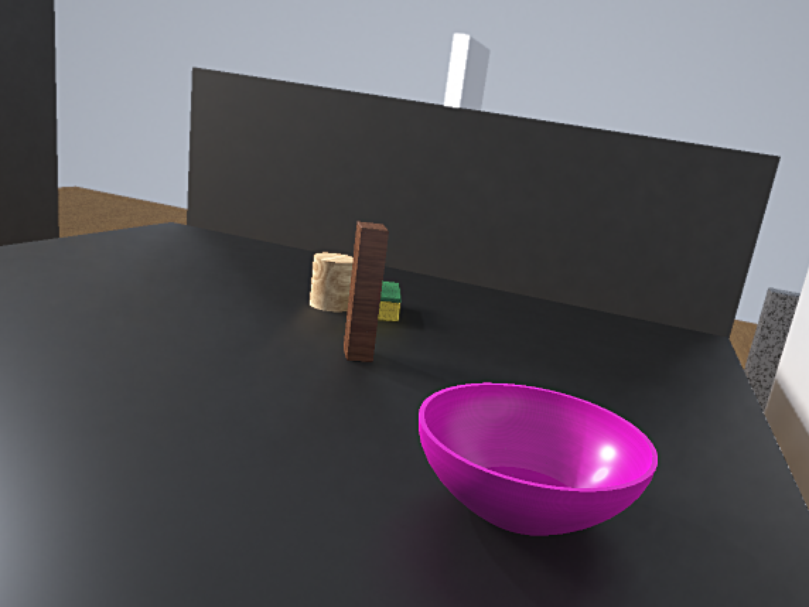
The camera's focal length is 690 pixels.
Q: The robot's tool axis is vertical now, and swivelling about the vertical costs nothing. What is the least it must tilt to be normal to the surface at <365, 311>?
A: around 90 deg
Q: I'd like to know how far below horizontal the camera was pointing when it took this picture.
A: around 15 deg
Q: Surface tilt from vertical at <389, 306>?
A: around 2 deg
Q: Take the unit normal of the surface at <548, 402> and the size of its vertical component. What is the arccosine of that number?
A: around 78 deg
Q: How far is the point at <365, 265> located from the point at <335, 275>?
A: around 19 cm
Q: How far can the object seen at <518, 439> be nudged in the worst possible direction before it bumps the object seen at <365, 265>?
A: around 20 cm
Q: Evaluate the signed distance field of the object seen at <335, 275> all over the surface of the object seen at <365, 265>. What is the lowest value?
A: around 14 cm
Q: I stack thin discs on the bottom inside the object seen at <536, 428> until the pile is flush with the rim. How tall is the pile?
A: around 5 cm
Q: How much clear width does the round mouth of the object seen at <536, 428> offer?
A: around 15 cm
